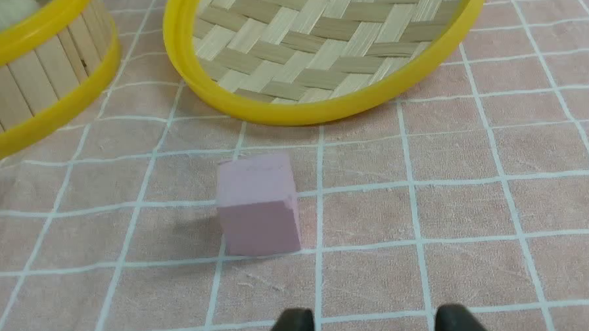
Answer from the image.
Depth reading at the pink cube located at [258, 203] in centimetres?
About 26.7 centimeters from the camera.
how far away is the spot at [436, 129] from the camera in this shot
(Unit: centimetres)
The depth is 34.3 centimeters.
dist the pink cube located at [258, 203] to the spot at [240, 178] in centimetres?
approx 1.9 centimeters
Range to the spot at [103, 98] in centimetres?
Somewhere near 42.0 centimeters.
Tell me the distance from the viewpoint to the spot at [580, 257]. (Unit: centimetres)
It's 25.7 centimeters away.
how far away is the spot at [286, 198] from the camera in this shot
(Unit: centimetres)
About 26.7 centimeters.
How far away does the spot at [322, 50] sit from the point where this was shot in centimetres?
Estimated at 40.5 centimeters.
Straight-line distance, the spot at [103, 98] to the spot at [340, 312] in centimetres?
roughly 24.6 centimeters
